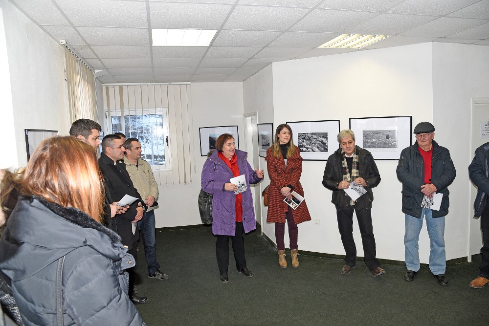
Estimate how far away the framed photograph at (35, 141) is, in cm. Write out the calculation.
Opposite edges: (24, 134), (58, 134)
Physical span ≈ 26.4 cm
Span in the image = 58 − 24 = 34 px
Focal length ≈ 340 px
Depth = focal length × physical span ÷ span in the image = 340 × 26.4 ÷ 34 = 264.0 cm
